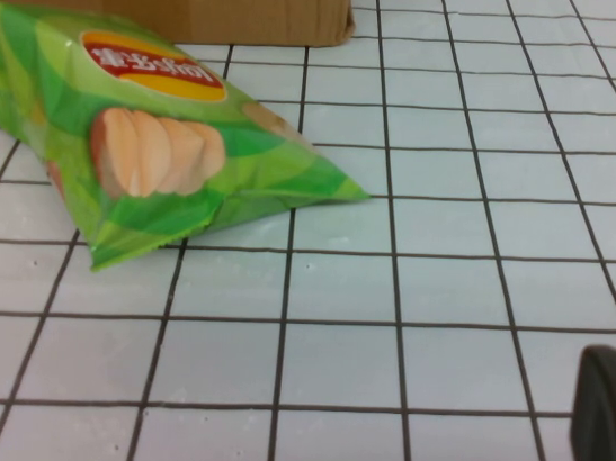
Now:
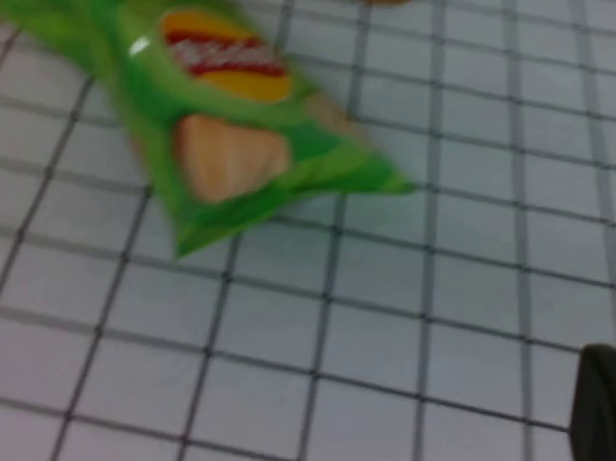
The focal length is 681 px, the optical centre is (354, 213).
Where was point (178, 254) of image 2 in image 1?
[95, 263]
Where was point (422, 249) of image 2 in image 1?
[389, 255]
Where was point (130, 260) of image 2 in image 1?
[51, 315]
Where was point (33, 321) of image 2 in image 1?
out of view
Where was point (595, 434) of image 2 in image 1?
on the gripper
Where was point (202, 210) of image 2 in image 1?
[123, 209]
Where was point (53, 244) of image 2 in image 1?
out of view
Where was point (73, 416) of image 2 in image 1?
out of view
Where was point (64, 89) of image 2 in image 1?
out of view
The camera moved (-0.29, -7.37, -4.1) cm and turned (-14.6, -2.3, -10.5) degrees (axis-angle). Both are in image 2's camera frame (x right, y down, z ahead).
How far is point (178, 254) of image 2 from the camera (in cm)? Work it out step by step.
Match in image 1: (95, 263)
Lens distortion: small
With the camera's turn undone = (95, 263) rotated by (14.6, 2.3, 10.5) degrees = (132, 43)
Disparity in y = 43 - 254 = -211 px
Pixels from centre = 43 - 213 = -170 px
Depth = (focal length × move down - pixels from centre × move ahead) / disparity = (681 × (-7.37) - (-170) × (-4.1)) / (-211) = (-5018.97 - 697) / (-211) = -5715.97 / (-211) = 27.1 cm
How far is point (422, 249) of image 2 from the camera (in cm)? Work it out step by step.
Match in image 1: (389, 255)
Lens distortion: small
With the camera's turn undone = (389, 255) rotated by (14.6, 2.3, 10.5) degrees = (425, 89)
Disparity in y = 89 - 249 = -160 px
Pixels from centre = 89 - 213 = -124 px
Depth = (focal length × move down - pixels from centre × move ahead) / disparity = (681 × (-7.37) - (-124) × (-4.1)) / (-160) = (-5018.97 - 508.4) / (-160) = -5527.37 / (-160) = 34.5 cm
